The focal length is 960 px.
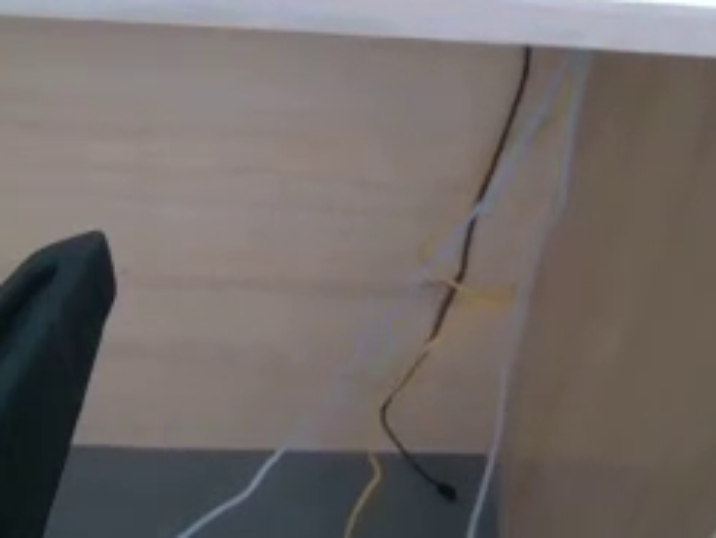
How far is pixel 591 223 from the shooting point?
0.810 metres

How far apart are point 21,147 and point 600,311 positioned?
0.542 m

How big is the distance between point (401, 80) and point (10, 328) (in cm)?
76.1

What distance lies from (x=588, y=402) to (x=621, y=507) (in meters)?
0.109

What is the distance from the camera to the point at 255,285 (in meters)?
1.036

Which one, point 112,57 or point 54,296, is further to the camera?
point 112,57

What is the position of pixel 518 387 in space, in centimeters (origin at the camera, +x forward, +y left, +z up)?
(107.4, -17.8, -13.4)

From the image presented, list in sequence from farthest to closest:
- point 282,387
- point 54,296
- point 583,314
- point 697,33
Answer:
point 282,387, point 583,314, point 697,33, point 54,296

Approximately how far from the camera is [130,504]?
3.828ft

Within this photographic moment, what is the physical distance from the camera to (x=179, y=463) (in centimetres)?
120.1

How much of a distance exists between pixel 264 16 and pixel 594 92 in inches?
21.01

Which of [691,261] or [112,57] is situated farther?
[112,57]

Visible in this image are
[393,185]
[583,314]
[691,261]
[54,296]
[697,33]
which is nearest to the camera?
[54,296]

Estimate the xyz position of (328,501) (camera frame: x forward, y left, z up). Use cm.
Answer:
(117.6, 3.6, -28.4)

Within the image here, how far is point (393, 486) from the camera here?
119.0 centimetres

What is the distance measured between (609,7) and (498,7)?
38mm

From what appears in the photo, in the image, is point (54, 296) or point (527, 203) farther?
point (527, 203)

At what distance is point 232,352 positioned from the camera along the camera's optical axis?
1.117 metres

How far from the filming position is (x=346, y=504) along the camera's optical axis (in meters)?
1.174

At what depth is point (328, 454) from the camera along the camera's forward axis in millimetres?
1212

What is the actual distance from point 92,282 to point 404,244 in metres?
0.864

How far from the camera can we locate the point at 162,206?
965mm

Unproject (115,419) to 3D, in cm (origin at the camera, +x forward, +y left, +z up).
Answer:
(121.2, 29.9, -18.8)
